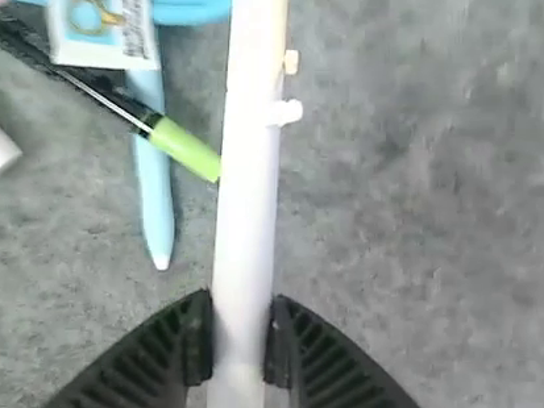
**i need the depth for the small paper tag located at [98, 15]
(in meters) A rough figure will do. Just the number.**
0.18

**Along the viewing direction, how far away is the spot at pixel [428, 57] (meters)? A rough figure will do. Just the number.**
0.21

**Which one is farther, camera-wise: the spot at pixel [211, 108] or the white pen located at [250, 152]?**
spot at pixel [211, 108]

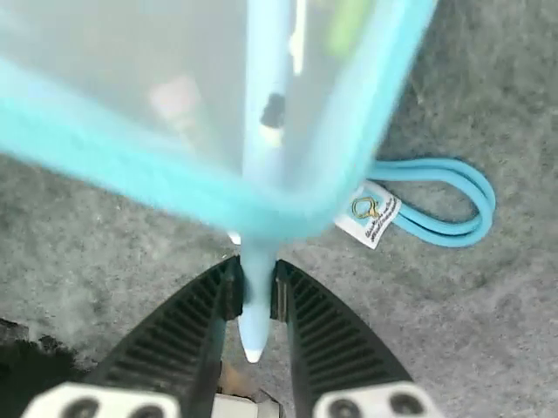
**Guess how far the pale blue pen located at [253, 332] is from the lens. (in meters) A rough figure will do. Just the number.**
0.14

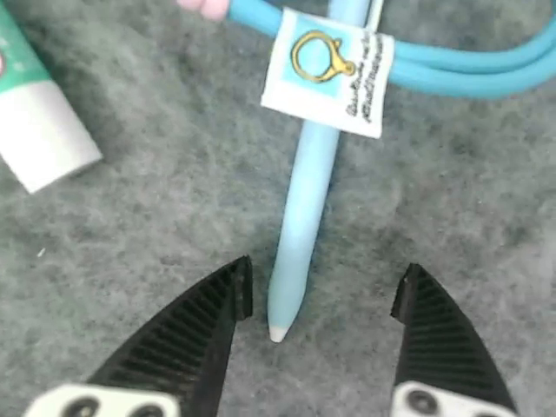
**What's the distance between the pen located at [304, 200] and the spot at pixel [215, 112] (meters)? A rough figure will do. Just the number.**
0.04

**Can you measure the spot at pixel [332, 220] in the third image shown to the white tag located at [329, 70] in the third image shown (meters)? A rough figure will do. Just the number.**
0.05

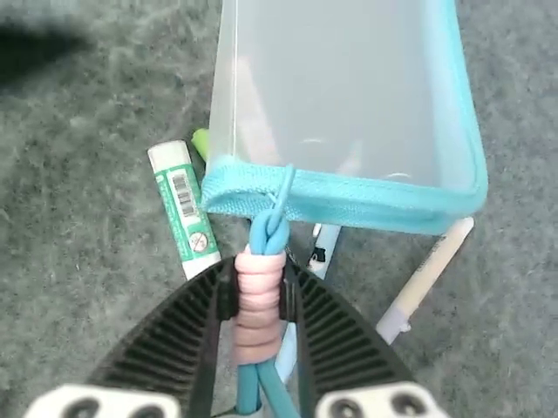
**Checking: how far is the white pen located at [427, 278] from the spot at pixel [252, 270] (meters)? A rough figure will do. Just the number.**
0.15

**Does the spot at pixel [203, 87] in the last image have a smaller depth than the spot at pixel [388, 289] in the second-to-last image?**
No.

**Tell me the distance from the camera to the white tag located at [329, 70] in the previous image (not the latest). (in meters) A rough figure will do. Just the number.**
0.09

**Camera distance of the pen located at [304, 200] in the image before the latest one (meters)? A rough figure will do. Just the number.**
0.11

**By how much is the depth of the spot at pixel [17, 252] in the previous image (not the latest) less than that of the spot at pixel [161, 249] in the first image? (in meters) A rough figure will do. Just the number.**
0.10

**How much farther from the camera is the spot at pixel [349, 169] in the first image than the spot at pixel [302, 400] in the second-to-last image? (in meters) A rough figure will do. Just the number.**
0.08

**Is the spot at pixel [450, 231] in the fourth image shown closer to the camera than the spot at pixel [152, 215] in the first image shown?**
No.

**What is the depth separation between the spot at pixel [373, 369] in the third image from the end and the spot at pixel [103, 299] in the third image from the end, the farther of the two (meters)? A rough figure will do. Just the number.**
0.15

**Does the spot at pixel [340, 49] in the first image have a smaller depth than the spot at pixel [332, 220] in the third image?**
No.

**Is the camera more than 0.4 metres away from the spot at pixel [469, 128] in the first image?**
No.

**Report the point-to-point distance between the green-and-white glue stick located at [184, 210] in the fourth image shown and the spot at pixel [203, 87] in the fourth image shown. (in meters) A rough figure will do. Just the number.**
0.07

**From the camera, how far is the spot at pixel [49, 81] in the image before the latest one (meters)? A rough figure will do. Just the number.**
0.10

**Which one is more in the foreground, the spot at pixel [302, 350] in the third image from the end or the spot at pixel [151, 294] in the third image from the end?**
spot at pixel [302, 350] in the third image from the end

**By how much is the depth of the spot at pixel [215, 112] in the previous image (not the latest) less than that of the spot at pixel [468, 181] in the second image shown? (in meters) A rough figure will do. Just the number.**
0.08

